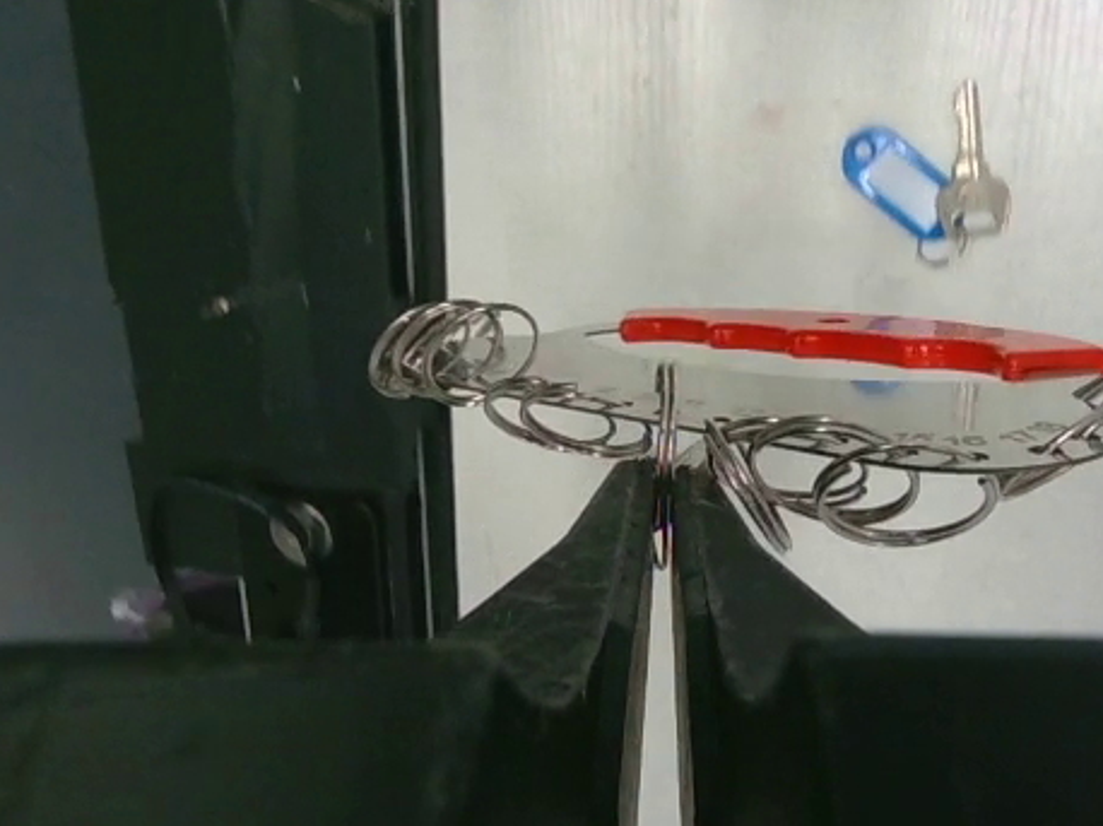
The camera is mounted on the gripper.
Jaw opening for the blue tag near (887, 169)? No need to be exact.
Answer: 24 millimetres.
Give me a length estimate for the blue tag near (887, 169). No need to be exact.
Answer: 39 millimetres.
